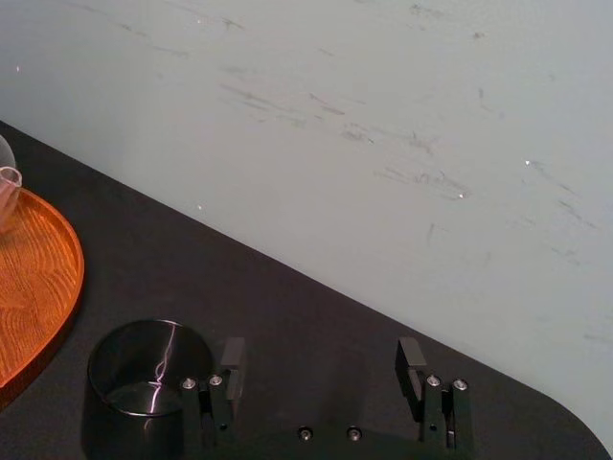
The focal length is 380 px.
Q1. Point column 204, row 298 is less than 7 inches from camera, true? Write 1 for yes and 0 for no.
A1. 0

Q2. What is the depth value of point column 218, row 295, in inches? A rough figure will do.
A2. 15

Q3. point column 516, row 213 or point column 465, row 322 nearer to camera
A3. point column 516, row 213

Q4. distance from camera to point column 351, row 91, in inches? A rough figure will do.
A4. 15

